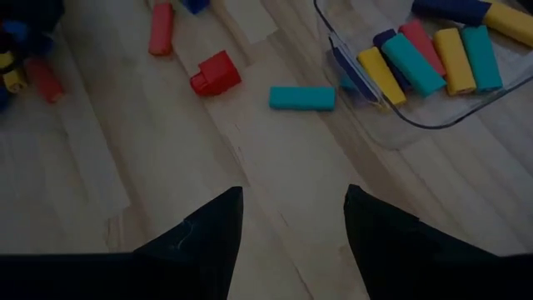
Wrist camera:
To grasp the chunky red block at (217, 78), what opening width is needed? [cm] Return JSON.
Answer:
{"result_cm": 4}
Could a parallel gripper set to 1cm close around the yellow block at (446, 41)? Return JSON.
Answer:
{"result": false}
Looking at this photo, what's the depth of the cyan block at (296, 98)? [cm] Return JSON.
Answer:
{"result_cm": 32}
